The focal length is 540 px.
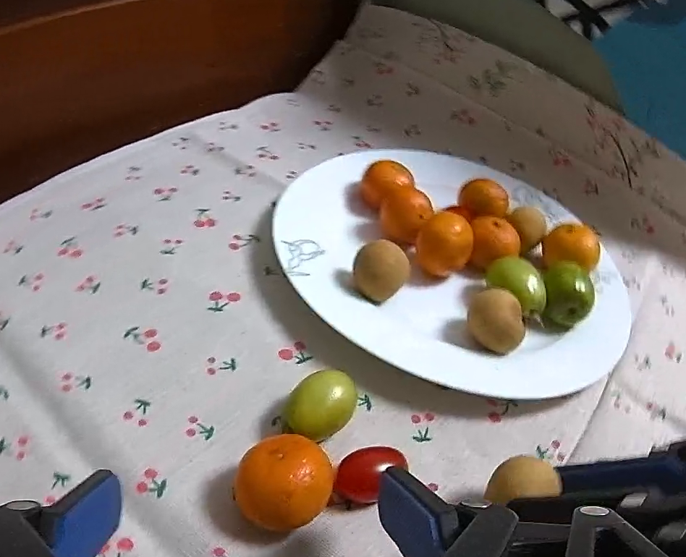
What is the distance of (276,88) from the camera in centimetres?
45.1

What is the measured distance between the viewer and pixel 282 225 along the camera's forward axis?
0.918 ft

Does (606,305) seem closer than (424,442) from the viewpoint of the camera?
No

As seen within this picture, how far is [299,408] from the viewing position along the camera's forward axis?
0.635 ft

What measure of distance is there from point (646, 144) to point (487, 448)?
25.4 cm

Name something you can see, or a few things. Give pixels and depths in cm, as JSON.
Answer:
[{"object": "plate", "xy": [439, 358], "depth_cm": 22.9}]

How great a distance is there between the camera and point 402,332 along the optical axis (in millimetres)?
240

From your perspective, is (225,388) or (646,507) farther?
(225,388)

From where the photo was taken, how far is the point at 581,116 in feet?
1.160

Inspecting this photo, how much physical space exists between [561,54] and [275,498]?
35.4 cm

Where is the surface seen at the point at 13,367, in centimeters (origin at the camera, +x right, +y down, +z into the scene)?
(-14.2, 3.6, 20.1)

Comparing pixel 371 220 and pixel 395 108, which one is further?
pixel 395 108

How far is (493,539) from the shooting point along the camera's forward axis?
0.085m

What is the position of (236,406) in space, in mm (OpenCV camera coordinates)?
(-42, 51, 208)

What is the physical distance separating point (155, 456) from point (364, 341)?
9.6cm

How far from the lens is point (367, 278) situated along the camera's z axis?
0.825 feet

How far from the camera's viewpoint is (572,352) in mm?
248

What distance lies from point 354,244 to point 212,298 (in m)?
0.083
